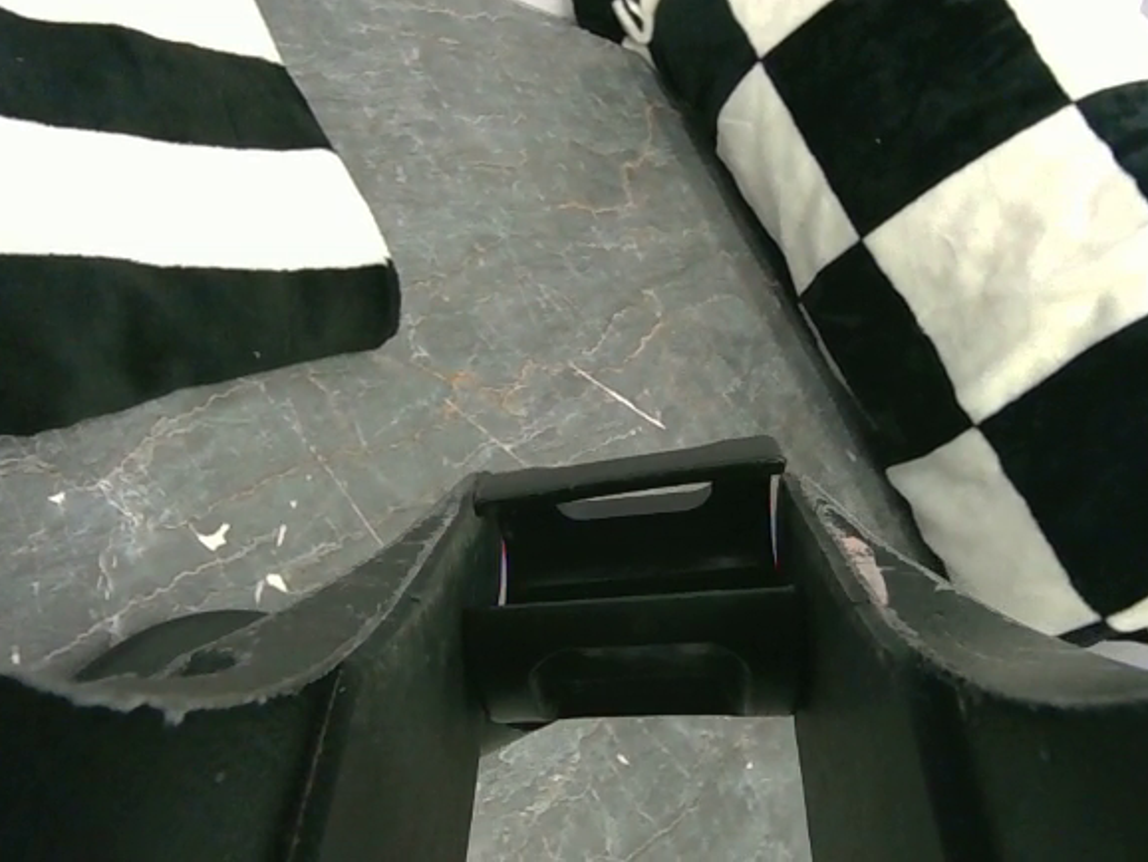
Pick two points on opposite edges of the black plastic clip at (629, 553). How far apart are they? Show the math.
Actual span ~ 3.8 cm
Endpoints: (625, 459), (636, 713)
Apparent span = sqrt((636 - 625)**2 + (713 - 459)**2) = 254 px
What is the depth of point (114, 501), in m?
0.27
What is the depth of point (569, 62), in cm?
61.6
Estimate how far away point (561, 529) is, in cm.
13.8
